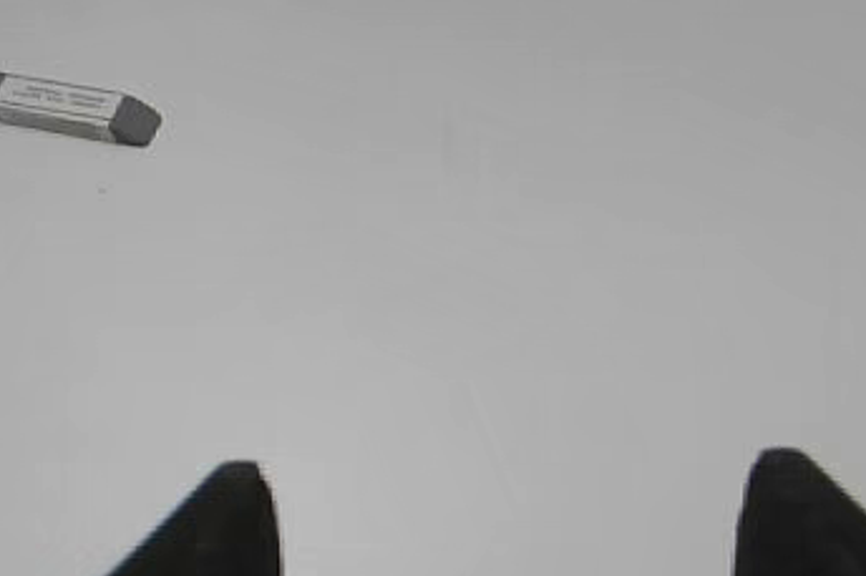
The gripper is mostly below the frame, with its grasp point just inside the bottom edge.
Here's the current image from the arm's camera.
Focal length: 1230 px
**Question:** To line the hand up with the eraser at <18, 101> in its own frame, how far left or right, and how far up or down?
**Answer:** left: 16.9 centimeters, down: 4.7 centimeters

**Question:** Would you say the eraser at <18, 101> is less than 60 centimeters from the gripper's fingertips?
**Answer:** yes

